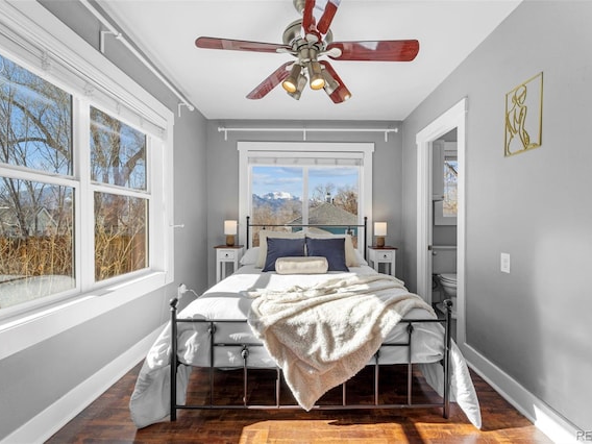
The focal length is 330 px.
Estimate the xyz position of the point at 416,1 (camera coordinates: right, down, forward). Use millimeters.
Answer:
(743, -1357, 1976)

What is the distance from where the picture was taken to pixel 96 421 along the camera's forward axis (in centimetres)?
189

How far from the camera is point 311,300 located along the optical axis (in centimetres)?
189

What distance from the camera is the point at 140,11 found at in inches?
85.6

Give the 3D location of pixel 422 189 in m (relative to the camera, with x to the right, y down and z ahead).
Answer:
(1.44, -0.37, 3.63)

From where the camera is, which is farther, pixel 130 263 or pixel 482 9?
pixel 130 263

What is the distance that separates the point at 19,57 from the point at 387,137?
377 cm

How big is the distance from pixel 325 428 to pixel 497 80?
2.50m

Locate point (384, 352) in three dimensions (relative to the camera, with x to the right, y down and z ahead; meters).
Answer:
(0.51, 0.75, 1.85)

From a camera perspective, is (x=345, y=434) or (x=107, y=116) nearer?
(x=345, y=434)

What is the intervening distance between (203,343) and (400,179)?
11.2 ft

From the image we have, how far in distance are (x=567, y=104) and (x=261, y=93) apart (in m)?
1.89

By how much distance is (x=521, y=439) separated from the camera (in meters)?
1.67

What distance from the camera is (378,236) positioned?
410 cm

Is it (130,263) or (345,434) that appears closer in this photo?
(345,434)

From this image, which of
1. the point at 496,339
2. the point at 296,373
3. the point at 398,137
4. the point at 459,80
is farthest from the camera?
the point at 398,137

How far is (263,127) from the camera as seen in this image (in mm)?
4374

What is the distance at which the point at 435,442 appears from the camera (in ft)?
5.45

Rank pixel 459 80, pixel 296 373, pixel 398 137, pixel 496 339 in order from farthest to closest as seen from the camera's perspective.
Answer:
pixel 398 137, pixel 459 80, pixel 496 339, pixel 296 373

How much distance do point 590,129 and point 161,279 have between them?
3.18m

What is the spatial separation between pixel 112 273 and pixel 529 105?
3055mm

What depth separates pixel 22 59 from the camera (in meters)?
1.59

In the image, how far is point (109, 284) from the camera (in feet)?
8.06
